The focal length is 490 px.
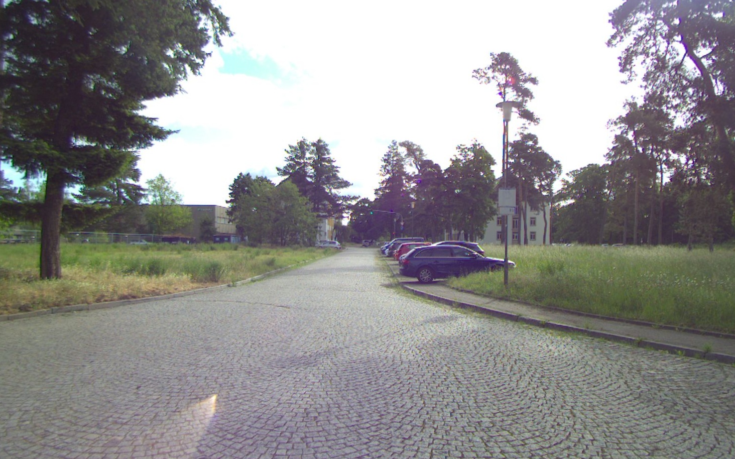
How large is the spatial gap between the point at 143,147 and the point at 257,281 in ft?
21.3

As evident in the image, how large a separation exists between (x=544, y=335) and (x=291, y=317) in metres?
4.61

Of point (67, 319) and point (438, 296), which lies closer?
point (67, 319)

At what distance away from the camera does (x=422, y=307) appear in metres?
11.4

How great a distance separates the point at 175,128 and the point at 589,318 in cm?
1165

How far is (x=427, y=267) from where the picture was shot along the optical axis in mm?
19073

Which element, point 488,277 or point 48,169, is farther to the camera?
point 488,277

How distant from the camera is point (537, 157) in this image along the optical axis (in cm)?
7599

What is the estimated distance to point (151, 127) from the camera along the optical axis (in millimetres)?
12981

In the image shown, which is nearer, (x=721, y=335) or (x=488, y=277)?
(x=721, y=335)

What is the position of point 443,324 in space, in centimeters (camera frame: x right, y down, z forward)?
(140, 167, 896)

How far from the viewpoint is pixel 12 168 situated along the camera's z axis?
11.4 m

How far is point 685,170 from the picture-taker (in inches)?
1234

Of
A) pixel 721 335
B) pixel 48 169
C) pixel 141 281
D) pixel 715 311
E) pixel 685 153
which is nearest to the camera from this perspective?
pixel 721 335

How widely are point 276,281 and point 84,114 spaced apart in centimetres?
787

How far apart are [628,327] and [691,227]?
28131mm

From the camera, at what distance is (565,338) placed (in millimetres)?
8183

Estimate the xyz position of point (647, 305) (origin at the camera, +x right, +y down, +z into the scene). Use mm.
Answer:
(5610, 1481, 9882)

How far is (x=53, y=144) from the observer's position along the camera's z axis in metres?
12.5

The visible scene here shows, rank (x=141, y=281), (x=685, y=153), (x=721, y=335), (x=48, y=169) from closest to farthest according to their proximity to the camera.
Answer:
1. (x=721, y=335)
2. (x=48, y=169)
3. (x=141, y=281)
4. (x=685, y=153)

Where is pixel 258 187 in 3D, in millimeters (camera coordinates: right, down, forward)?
(-16633, -6112, 74625)

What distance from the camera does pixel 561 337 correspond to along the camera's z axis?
27.0 feet

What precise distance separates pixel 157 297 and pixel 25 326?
15.7 feet
